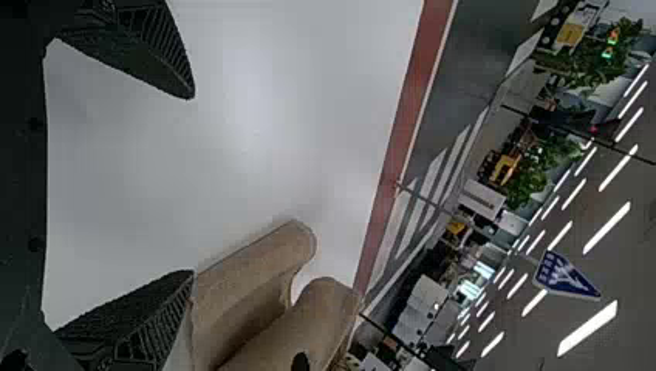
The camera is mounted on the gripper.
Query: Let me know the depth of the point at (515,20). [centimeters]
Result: 437.9 cm
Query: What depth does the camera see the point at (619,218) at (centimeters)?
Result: 478.4 cm
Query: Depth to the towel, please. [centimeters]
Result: 39.4 cm
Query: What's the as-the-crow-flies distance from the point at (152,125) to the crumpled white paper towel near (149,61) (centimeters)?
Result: no crumpled white paper towel in view
